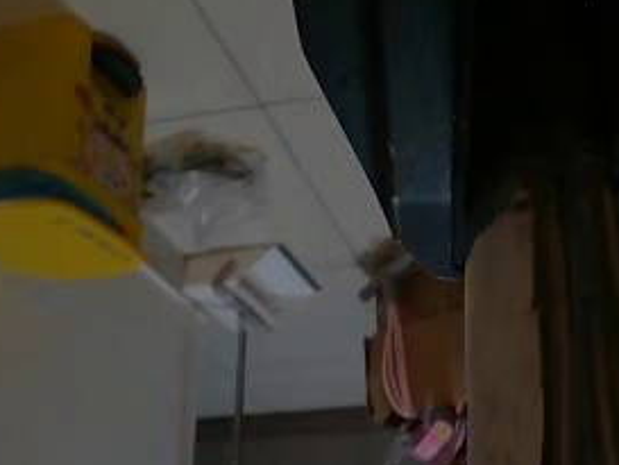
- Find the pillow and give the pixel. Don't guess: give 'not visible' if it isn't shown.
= not visible
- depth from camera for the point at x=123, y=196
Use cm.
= 107.9
